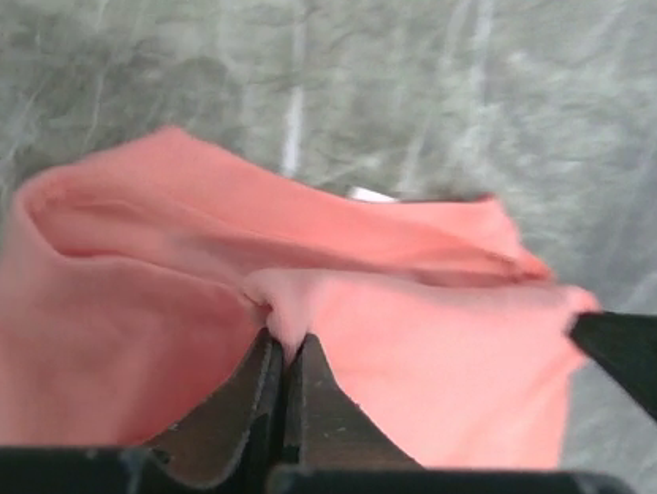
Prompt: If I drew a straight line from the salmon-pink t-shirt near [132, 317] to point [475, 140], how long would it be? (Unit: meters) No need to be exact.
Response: approx. 0.17 m

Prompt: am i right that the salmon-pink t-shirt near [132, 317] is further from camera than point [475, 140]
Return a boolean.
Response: false

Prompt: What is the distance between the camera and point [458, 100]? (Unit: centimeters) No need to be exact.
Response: approx. 26 cm

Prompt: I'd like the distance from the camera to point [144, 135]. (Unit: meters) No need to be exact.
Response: approx. 0.18 m

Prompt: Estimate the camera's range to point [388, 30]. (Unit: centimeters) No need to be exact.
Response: approx. 23 cm

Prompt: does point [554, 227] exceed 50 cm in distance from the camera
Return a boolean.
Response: false

